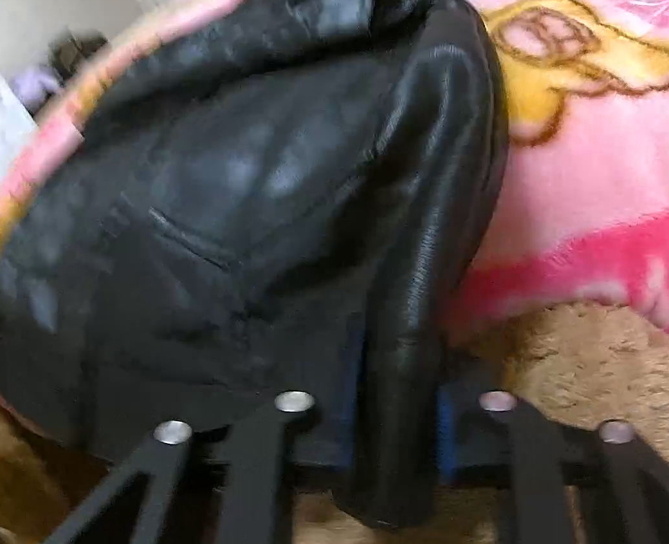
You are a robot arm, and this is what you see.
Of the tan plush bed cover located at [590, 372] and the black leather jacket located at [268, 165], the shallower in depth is the tan plush bed cover.
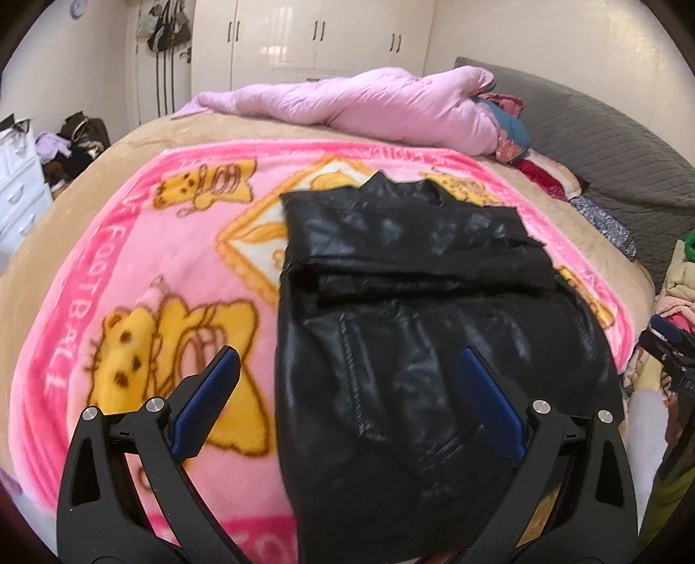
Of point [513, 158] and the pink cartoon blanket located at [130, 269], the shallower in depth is the pink cartoon blanket located at [130, 269].
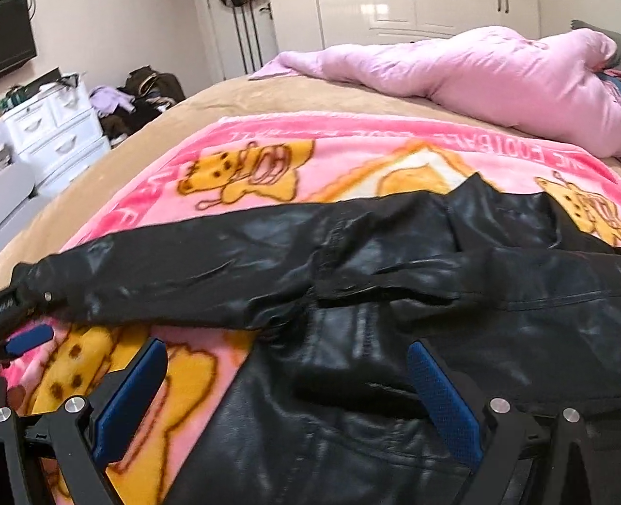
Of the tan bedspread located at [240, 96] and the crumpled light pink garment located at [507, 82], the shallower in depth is the crumpled light pink garment.
